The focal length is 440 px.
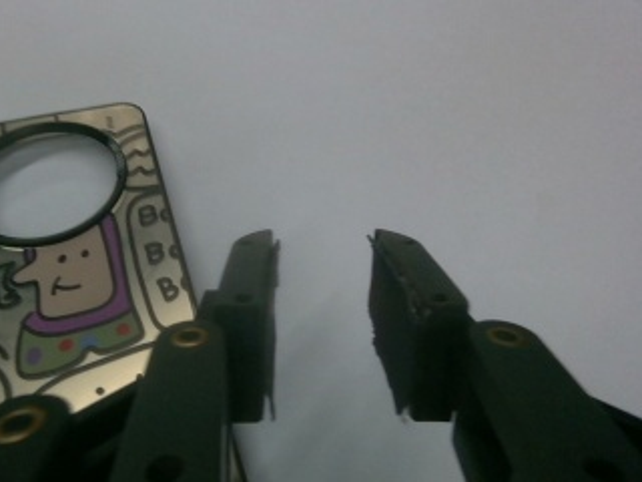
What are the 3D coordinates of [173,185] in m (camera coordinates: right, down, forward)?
(-0.059, -0.022, 0.169)

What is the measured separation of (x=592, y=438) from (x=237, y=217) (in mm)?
133

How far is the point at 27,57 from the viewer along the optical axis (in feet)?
0.636

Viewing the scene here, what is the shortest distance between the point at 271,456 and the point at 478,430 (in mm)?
77

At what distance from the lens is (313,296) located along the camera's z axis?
154 mm

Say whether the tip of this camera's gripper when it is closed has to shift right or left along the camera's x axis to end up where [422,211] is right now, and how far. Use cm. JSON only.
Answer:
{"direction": "right", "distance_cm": 4.2}

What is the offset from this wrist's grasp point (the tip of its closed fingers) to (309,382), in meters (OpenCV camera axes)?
(-0.003, 0.037, 0.024)

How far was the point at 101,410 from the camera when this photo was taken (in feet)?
0.205

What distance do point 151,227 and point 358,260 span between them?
75mm

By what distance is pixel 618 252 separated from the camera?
7.34 inches

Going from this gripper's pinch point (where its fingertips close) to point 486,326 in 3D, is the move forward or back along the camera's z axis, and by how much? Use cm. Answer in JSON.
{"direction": "back", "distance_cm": 3.8}

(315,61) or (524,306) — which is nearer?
(524,306)

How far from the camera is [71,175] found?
0.164 meters

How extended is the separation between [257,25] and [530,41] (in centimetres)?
15.5

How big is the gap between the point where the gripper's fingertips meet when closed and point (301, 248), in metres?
0.050

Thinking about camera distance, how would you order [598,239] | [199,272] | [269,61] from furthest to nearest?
[269,61] → [598,239] → [199,272]

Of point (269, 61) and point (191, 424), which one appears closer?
point (191, 424)

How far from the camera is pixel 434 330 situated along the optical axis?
0.076 meters

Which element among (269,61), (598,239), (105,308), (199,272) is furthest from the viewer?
(269,61)

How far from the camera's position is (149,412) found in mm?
54

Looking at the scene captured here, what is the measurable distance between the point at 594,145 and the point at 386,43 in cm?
11.4

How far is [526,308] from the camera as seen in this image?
16.6cm

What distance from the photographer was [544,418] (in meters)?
0.056

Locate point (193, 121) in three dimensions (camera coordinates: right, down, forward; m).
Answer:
(-0.057, -0.053, 0.188)

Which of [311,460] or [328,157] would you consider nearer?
[311,460]

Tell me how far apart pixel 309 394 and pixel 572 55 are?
24.1 centimetres

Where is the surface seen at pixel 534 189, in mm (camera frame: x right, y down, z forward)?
(92, -22, 197)
